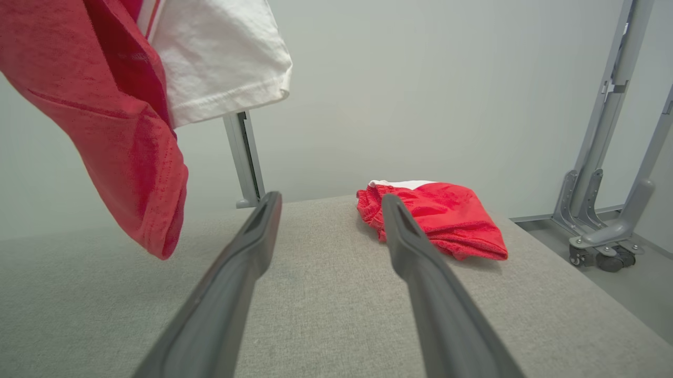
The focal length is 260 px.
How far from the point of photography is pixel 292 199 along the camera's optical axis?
2.467ft

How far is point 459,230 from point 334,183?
48.1 cm

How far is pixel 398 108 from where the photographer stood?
2.192 feet

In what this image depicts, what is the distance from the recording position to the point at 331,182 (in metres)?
0.742

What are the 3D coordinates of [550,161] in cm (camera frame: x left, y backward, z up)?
(-67.2, -77.0, 7.4)

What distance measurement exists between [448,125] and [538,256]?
48.1 centimetres

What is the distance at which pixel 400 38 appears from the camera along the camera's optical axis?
0.598 metres

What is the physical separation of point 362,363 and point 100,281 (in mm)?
313

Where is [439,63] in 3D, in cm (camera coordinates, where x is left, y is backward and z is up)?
(-26.3, -62.9, 30.5)

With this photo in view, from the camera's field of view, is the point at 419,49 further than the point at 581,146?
No

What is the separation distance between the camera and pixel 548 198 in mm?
830

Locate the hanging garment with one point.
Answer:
(121, 116)

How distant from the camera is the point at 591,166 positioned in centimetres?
72.1

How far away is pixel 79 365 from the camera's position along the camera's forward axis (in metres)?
0.203

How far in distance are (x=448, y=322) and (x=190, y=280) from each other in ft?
0.992

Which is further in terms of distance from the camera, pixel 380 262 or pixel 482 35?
pixel 482 35

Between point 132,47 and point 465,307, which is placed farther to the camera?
point 132,47

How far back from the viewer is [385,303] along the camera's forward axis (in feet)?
0.803
